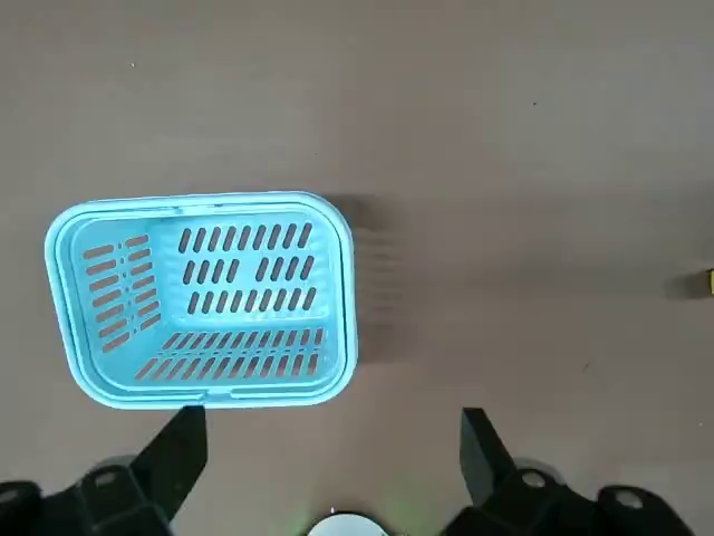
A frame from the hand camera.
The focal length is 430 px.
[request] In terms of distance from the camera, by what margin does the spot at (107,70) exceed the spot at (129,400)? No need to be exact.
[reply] ~3 in
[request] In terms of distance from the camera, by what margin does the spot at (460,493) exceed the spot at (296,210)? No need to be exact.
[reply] ~11 in
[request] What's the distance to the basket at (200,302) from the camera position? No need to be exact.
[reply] ~25 in
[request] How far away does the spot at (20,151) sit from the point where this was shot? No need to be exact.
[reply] ~24 in
